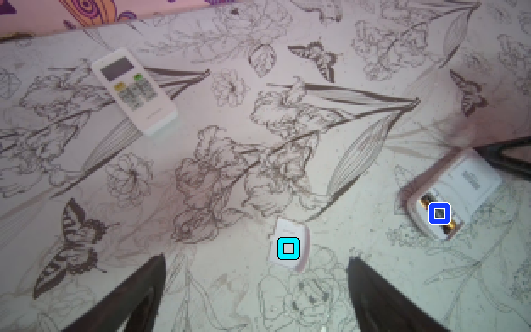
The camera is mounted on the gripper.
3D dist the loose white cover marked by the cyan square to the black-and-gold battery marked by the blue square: 192 mm
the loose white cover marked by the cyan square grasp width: 48 mm
